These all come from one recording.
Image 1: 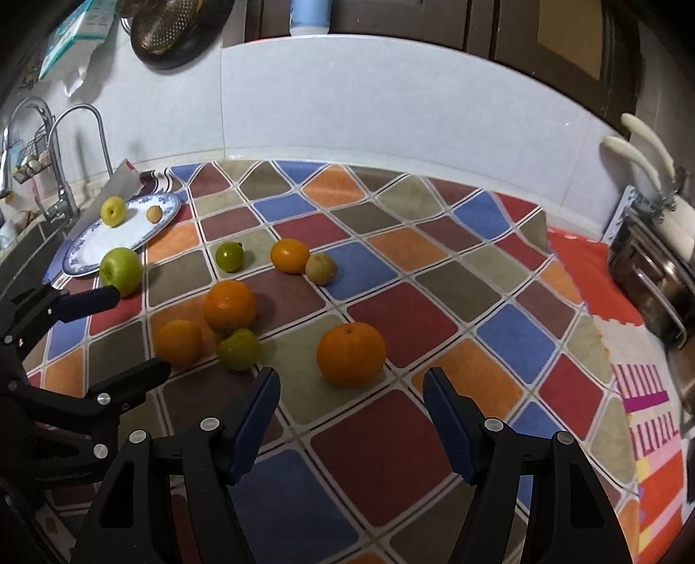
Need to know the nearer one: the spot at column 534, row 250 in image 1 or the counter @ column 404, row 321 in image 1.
the counter @ column 404, row 321 in image 1
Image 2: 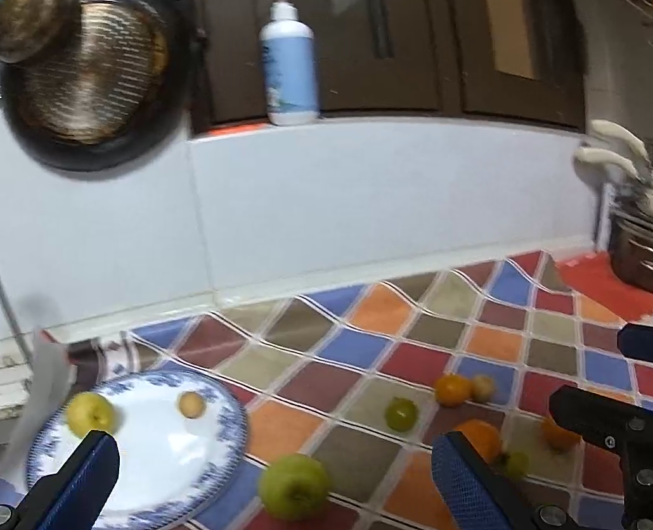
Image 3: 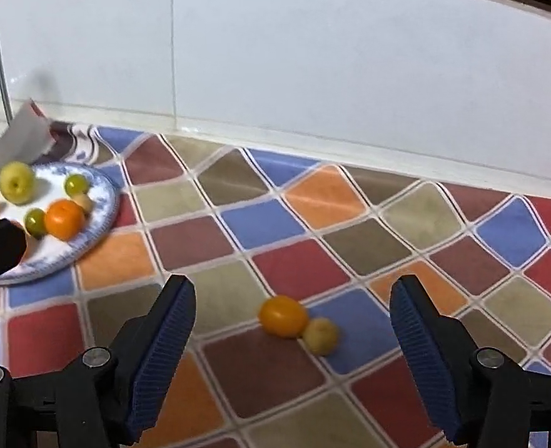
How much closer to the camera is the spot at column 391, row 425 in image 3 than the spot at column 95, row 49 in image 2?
67 mm
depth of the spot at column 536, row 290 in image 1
250 mm
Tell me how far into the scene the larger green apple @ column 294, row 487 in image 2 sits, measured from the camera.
217 mm
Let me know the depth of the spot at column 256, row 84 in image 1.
283 mm
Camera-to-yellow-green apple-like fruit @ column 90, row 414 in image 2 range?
281 mm
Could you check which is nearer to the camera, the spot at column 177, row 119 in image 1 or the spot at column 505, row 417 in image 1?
the spot at column 505, row 417 in image 1
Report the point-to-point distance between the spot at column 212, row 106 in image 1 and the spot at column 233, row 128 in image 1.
58 mm
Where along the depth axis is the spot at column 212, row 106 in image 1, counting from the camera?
306 mm
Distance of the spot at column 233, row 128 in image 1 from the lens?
336 mm
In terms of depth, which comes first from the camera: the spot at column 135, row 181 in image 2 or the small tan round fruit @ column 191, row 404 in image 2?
the small tan round fruit @ column 191, row 404 in image 2
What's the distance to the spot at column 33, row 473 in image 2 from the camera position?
232 mm
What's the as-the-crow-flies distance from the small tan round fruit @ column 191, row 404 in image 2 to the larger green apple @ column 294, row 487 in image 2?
152 mm
